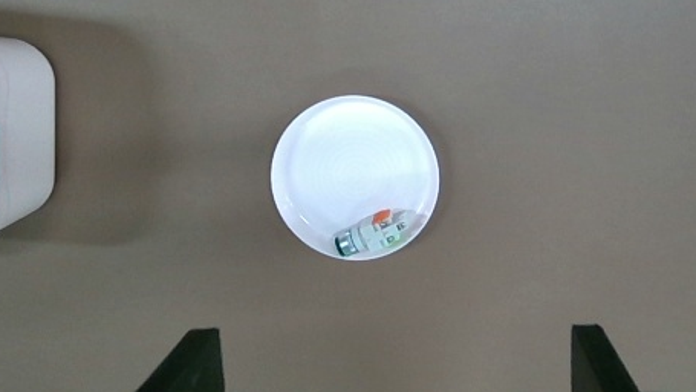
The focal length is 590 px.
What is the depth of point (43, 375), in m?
0.71
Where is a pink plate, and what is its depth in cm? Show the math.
Pixel: (355, 178)
Endpoints: (295, 118), (416, 238)
Span in the image = √((416 − 295)² + (238 − 118)²) = 170 px
Physical span ≈ 18.5 cm
Depth = focal length × physical span ÷ span in the image = 590 × 18.5 ÷ 170 = 64.2 cm
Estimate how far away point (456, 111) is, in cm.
65.4
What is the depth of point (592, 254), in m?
0.67
